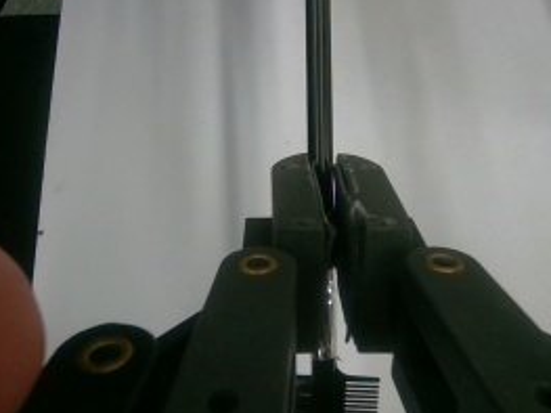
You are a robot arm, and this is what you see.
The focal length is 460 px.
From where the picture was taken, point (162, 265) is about one hundred eighty-two millimetres away.
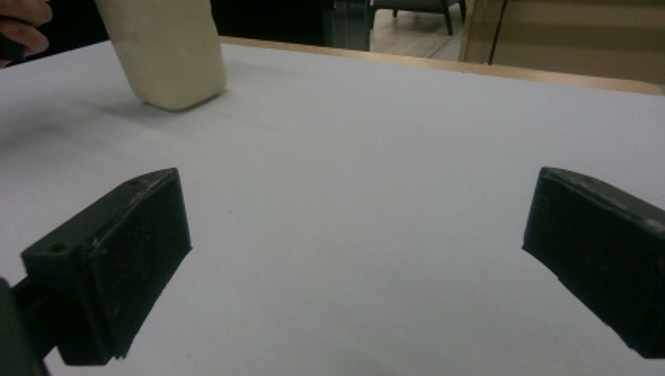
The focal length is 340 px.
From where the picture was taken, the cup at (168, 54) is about three hundred nine millimetres away.
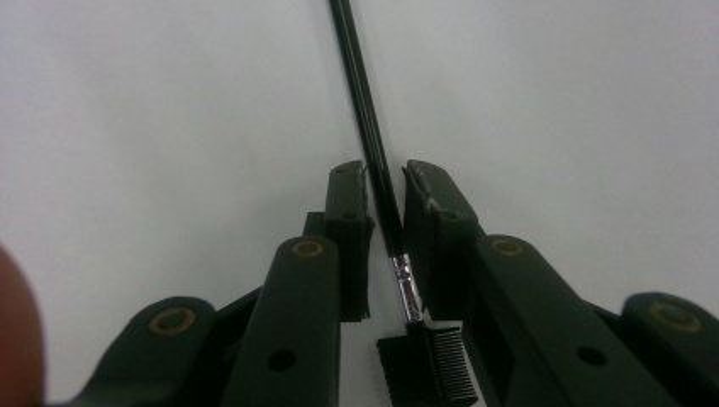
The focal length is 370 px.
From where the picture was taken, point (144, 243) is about one hundred seventeen millimetres away.
